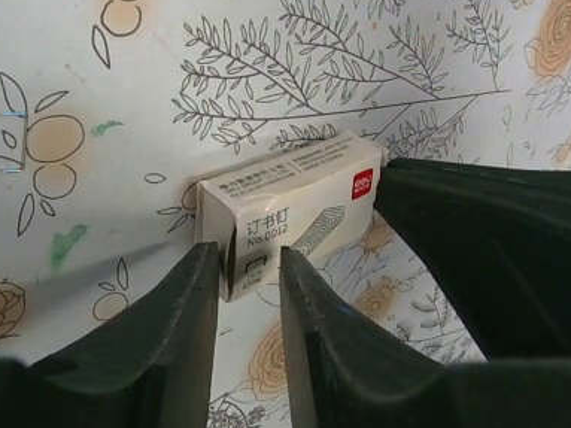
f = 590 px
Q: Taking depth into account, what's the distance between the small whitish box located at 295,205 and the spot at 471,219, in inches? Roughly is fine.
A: 2
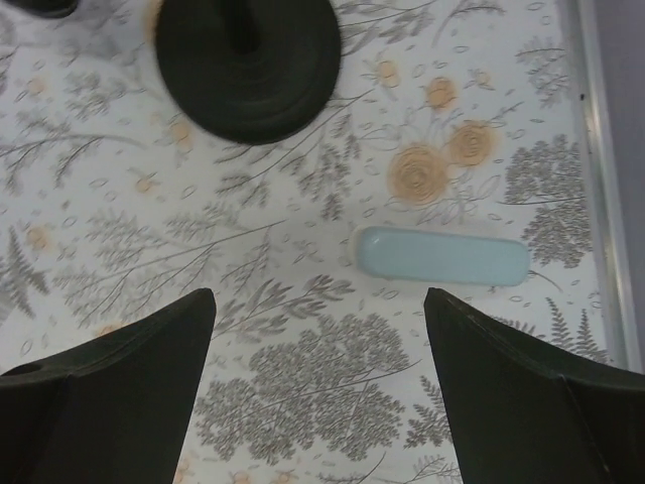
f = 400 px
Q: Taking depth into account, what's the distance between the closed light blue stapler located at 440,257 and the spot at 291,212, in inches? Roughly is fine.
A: 4
